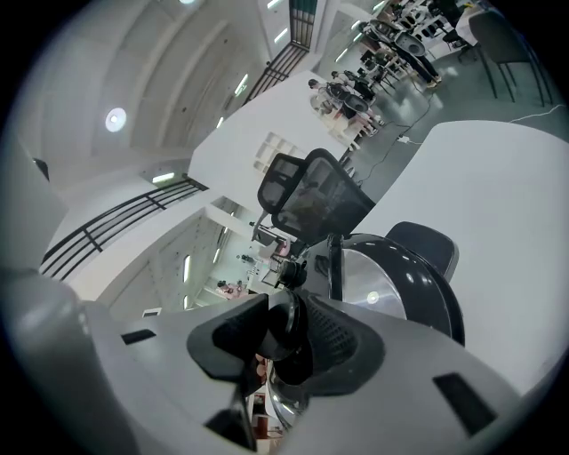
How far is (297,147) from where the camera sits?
9.760 ft

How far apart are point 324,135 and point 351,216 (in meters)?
3.154

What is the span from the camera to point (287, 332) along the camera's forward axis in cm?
8.7

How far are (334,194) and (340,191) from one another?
2.9 cm

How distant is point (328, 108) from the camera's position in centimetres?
251.1

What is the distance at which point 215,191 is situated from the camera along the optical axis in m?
3.524

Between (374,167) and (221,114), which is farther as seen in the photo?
(221,114)

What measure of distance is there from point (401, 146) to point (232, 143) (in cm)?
354.1

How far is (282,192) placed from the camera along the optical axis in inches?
27.45

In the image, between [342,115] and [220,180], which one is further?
[220,180]

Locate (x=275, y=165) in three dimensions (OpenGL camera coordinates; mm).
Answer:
(-66, 319, -625)

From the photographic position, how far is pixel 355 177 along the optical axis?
2.030 metres

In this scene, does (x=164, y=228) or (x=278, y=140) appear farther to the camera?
(x=278, y=140)

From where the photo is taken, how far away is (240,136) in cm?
284.2

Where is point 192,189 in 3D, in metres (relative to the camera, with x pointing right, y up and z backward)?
(-2.563, 1.079, -3.058)

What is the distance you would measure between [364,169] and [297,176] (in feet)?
6.253

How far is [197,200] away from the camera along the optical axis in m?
2.867

